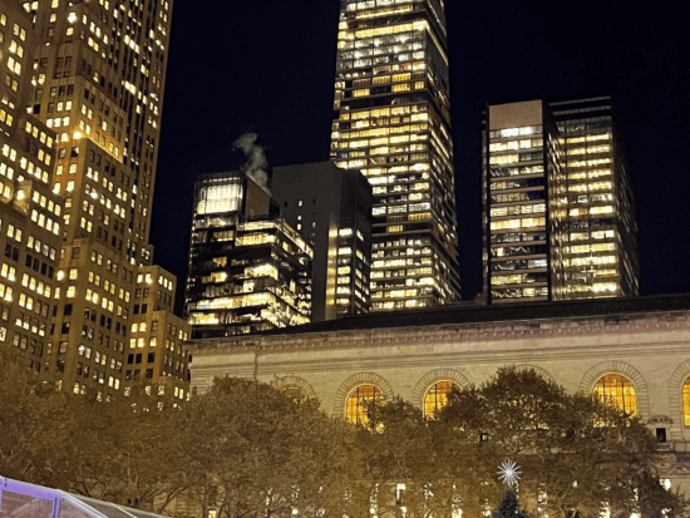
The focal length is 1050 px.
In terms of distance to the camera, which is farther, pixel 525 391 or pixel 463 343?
pixel 463 343

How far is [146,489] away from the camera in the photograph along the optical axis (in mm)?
64616

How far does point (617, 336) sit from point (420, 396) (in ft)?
50.1

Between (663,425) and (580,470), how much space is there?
14.0 metres

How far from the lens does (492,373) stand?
77.5 metres

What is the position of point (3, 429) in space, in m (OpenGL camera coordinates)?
(-16.59, -8.27, -51.89)

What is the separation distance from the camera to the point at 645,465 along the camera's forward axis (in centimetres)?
6380

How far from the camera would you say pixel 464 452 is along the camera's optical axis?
61.8m

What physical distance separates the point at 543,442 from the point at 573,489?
3896 mm

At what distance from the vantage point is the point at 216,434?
60661mm

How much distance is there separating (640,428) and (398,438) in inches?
607

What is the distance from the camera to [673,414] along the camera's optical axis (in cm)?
7315

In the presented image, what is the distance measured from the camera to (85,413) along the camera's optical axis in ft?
216

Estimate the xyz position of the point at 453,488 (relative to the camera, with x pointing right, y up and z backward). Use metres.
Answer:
(6.34, -13.30, -61.14)

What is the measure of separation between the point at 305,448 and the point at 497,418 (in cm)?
1252

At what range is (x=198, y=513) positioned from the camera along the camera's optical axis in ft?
247

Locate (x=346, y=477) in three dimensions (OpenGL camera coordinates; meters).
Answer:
(0.16, -12.81, -62.15)

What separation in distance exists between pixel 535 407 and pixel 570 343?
41.2ft

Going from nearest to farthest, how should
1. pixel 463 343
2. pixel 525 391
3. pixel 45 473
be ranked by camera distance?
pixel 45 473 → pixel 525 391 → pixel 463 343

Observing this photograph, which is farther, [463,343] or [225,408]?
[463,343]

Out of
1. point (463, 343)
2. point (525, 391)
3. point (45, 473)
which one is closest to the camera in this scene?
point (45, 473)

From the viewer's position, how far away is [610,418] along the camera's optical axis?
6613 cm
